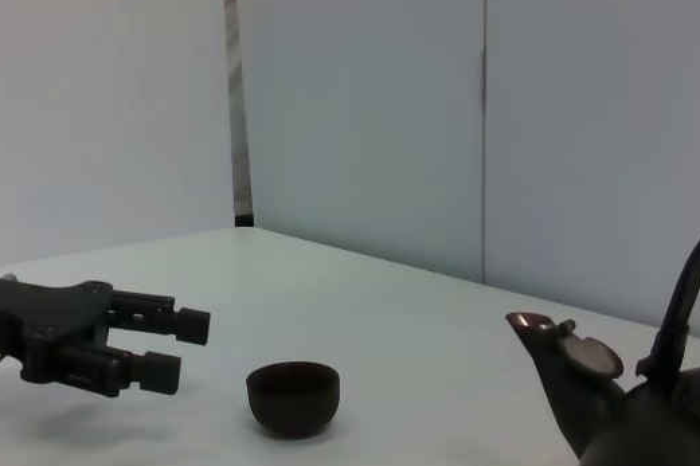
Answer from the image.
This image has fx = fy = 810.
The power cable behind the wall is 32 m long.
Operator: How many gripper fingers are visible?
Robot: There are two gripper fingers visible.
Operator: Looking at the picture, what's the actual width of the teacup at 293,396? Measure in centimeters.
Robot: Approximately 4.8 centimeters.
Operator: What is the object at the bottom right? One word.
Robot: Teapot
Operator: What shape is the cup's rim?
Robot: The cup's rim is round.
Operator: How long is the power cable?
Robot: 32 m
